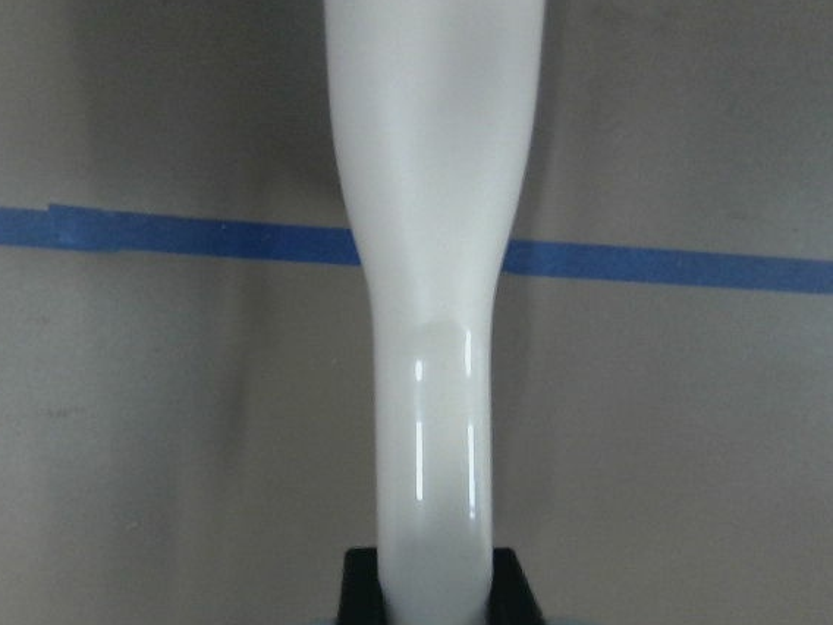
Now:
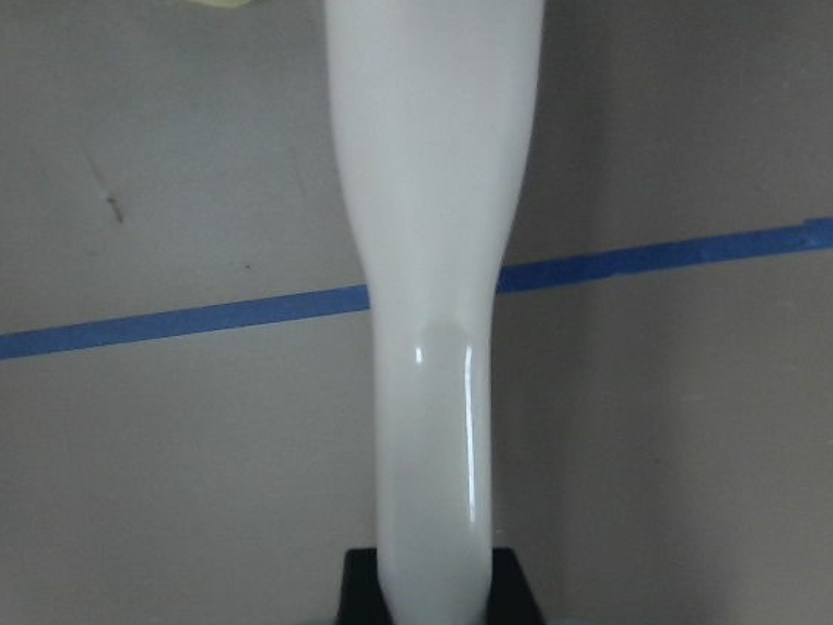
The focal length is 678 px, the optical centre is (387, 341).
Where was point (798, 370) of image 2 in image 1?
[59, 414]
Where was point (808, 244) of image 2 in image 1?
[45, 239]
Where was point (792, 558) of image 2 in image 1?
out of view
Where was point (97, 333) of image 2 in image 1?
out of view
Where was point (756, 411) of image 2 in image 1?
[9, 462]
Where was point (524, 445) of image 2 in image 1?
out of view
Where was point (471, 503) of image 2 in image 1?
moved
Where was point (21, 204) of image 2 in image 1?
out of view
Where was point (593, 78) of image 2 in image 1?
out of view
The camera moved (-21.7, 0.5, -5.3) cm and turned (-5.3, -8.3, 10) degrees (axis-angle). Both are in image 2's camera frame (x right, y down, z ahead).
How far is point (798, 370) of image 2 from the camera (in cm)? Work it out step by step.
Same point in image 1: (59, 414)
Lens distortion: small
Corrected for the turn = (59, 414) rotated by (5.3, 8.3, -10) degrees = (186, 393)
Disparity in x = 186 - 798 = -612 px
Pixels from centre = 186 - 387 = -201 px
Depth = (focal length · move right - pixels from centre · move ahead) / disparity = (678 · (-21.7) - (-201) · (-5.3)) / (-612) = (-14712.6 - 1065.3) / (-612) = -15777.9 / (-612) = 25.8 cm
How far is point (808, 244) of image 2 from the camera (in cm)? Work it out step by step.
Same point in image 1: (45, 239)
Lens distortion: small
Corrected for the turn = (45, 239) rotated by (5.3, 8.3, -10) degrees = (140, 233)
Disparity in x = 140 - 808 = -668 px
Pixels from centre = 140 - 387 = -247 px
Depth = (focal length · move right - pixels from centre · move ahead) / disparity = (678 · (-21.7) - (-247) · (-5.3)) / (-668) = (-14712.6 - 1309.1) / (-668) = -16021.7 / (-668) = 24.0 cm
